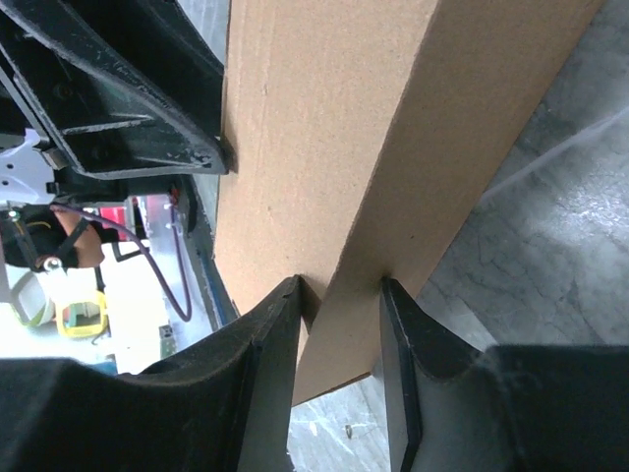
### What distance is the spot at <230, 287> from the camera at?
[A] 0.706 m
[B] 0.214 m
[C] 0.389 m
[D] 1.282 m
B

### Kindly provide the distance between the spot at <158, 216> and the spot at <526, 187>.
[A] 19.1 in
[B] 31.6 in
B

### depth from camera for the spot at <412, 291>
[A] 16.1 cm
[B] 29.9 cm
A

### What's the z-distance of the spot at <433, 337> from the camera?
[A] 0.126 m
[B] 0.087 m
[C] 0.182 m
B

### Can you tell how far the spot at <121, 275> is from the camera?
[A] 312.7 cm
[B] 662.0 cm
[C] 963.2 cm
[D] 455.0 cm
A

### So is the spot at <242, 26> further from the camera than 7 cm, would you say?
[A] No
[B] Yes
B

